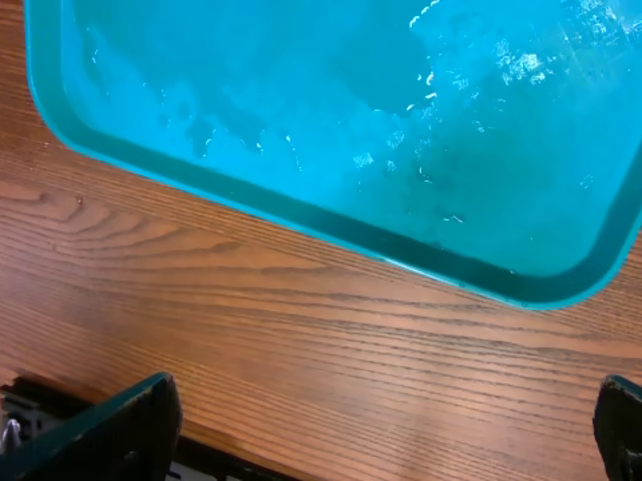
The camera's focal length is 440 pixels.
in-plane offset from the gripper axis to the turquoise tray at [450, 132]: right: 3.7 cm, up: 2.2 cm
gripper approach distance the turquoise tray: 18.7 cm
